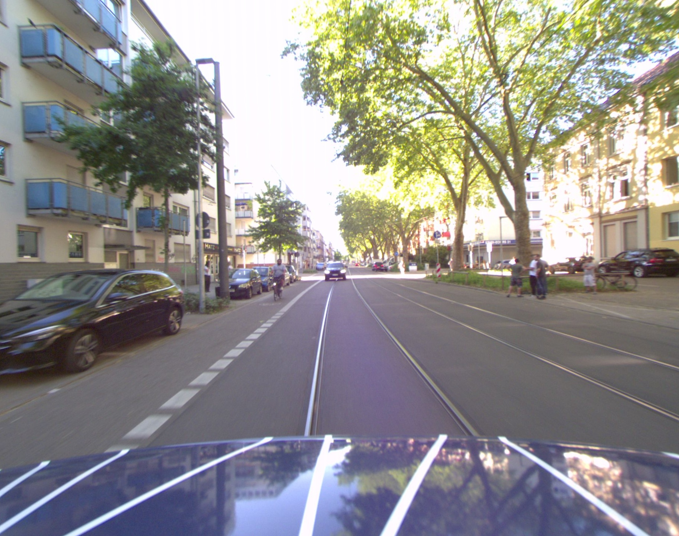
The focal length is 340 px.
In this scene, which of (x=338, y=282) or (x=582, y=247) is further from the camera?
(x=582, y=247)

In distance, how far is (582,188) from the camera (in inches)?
1179

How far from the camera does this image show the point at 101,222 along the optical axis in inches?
551

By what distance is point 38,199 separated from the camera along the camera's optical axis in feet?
38.9

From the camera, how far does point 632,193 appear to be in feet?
81.3

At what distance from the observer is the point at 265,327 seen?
9.25m

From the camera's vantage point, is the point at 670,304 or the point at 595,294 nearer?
the point at 670,304

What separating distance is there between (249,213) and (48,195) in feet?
134

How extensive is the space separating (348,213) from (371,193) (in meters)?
6.63

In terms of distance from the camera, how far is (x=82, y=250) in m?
14.7

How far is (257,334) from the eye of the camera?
837 centimetres

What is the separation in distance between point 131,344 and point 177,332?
1.36m

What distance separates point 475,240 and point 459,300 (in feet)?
131

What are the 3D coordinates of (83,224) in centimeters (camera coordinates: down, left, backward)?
(-191, 1113, -1431)

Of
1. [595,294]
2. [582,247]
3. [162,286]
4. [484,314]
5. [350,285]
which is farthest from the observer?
[582,247]

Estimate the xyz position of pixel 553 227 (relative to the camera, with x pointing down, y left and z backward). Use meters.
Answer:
(-4.04, -21.04, -34.20)

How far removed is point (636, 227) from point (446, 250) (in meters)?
40.0

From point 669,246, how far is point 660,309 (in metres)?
16.5

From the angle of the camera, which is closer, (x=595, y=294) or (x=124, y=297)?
(x=124, y=297)

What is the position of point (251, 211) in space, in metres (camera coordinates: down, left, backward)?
(-8.75, 13.81, -52.22)

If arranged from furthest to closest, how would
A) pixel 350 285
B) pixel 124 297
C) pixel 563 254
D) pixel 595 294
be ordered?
pixel 563 254
pixel 350 285
pixel 595 294
pixel 124 297

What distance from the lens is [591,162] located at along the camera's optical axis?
2894cm

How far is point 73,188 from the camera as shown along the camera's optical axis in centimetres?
1245
